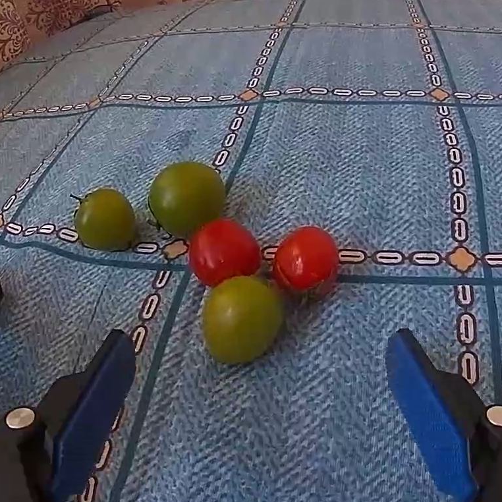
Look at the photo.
**What width must the gripper clear to close on the green tomato @ [241, 309]?**
27mm

**In this picture, how far from the camera is the green tomato @ [241, 309]?**
130mm

